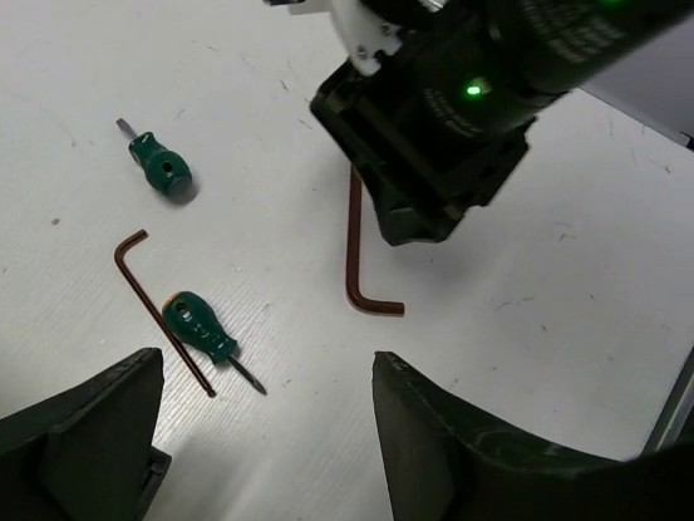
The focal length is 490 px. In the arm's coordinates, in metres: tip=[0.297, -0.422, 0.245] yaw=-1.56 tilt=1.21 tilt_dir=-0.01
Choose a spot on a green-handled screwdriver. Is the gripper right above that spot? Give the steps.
Green-handled screwdriver: at (205, 329)
Where the gripper would land: (261, 428)
Offset right in the picture ≈ -0.041 m
Offset up in the picture ≈ 0.066 m
Picture right, in the arm's axes = (cos(yaw), sin(yaw)) = (cos(-1.56), sin(-1.56)) = (0.011, -1.000)
Picture up, in the arm's axes = (-sin(yaw), cos(yaw)) = (1.000, 0.011)
Move = offset right · picture right + offset up · picture up = -0.041 · (0.011, -1.000) + 0.066 · (1.000, 0.011) = (0.066, 0.042) m
New position = tip + move = (0.297, -0.422) + (0.066, 0.042) = (0.363, -0.380) m
Length of the move = √(0.066² + 0.042²) = 0.078 m
Lined up (within 0.02 m)? 0.078 ≥ 0.02, so no
